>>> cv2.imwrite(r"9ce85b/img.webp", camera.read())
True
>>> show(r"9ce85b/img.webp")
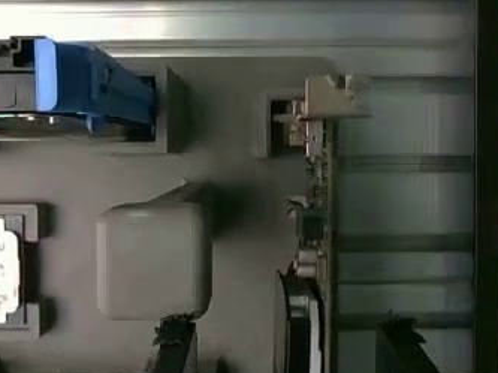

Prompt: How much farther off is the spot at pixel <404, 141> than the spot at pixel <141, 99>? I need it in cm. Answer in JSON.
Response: {"answer_cm": 7.1}

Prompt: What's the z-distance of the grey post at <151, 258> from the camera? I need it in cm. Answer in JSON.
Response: {"answer_cm": 15.2}

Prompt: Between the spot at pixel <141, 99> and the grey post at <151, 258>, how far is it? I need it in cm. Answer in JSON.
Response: {"answer_cm": 9.0}

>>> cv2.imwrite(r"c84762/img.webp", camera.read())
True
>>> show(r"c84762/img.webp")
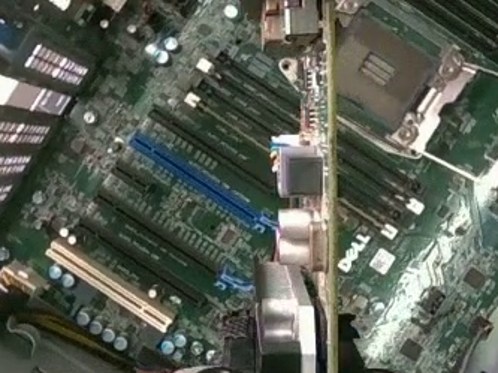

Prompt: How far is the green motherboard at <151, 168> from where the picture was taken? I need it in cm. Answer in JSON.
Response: {"answer_cm": 36.2}

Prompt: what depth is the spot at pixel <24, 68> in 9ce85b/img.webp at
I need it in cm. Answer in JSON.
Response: {"answer_cm": 14.0}

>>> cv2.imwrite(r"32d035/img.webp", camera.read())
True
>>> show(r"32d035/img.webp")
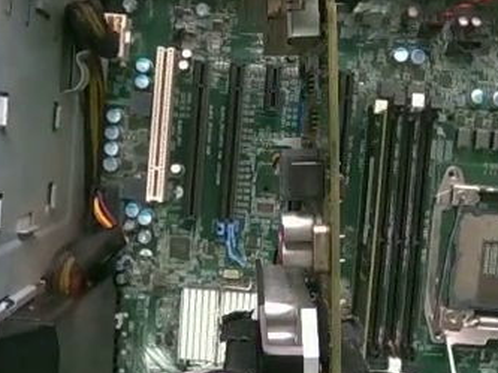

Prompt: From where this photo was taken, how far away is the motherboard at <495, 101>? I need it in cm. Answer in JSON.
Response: {"answer_cm": 32.9}

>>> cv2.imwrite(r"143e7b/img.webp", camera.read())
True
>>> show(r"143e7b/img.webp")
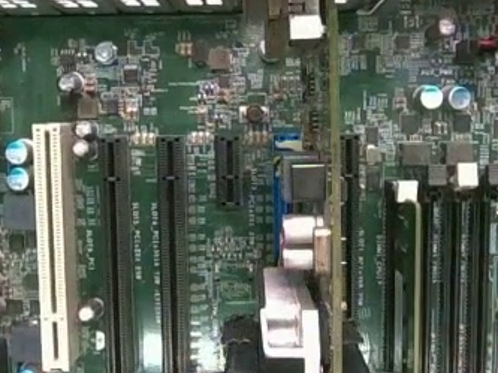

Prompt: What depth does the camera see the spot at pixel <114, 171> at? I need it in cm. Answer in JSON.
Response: {"answer_cm": 20.6}

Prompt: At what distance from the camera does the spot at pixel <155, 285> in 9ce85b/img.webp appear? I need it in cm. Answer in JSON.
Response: {"answer_cm": 15.2}

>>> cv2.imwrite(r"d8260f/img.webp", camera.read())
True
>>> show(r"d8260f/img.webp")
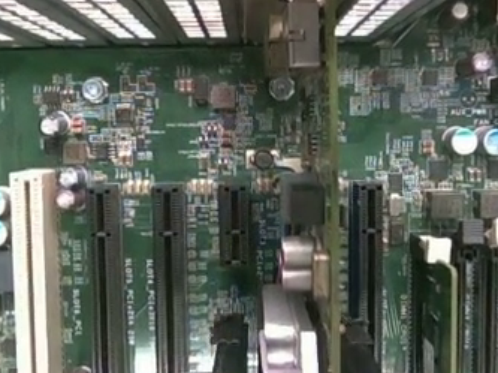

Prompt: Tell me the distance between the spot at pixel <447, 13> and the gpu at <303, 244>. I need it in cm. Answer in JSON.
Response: {"answer_cm": 9.2}

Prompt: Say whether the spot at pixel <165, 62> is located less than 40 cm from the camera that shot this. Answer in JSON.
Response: {"answer": true}

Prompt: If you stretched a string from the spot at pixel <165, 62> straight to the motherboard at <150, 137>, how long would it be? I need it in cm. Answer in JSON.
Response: {"answer_cm": 2.4}

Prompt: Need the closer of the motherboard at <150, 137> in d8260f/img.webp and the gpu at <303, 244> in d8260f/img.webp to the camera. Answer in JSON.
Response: {"answer": "gpu"}

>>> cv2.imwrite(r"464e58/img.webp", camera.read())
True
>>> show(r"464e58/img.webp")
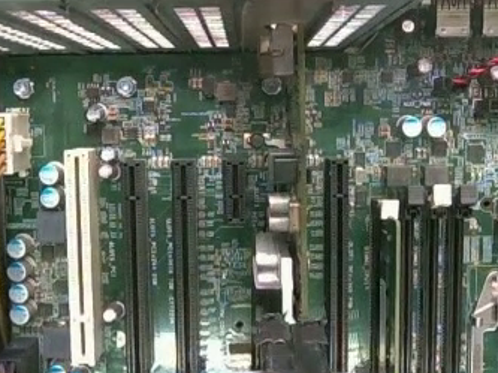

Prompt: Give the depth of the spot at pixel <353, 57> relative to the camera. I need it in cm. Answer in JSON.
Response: {"answer_cm": 23.7}

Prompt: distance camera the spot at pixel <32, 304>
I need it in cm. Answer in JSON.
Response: {"answer_cm": 24.6}

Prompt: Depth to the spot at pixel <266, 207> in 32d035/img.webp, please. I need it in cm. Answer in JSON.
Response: {"answer_cm": 34.2}

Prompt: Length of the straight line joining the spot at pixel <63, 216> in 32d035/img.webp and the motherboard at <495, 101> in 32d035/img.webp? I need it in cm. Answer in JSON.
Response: {"answer_cm": 24.5}

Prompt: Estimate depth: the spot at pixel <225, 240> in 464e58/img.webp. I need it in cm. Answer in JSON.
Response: {"answer_cm": 24.5}

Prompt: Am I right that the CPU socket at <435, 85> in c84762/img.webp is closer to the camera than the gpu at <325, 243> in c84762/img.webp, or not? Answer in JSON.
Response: {"answer": false}

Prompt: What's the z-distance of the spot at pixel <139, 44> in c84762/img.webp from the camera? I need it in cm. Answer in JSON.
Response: {"answer_cm": 35.8}

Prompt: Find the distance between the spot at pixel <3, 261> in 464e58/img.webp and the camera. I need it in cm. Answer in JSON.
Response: {"answer_cm": 24.1}

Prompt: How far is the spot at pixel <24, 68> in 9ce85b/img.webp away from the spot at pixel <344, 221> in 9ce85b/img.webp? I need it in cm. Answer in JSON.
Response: {"answer_cm": 19.4}

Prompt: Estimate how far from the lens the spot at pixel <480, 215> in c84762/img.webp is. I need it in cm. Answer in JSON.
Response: {"answer_cm": 36.1}

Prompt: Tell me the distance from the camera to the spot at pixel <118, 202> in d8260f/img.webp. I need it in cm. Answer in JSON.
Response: {"answer_cm": 18.5}

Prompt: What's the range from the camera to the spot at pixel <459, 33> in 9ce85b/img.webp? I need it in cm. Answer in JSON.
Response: {"answer_cm": 29.0}

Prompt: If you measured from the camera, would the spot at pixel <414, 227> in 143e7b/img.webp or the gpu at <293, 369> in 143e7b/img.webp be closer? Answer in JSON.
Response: {"answer": "gpu at <293, 369> in 143e7b/img.webp"}

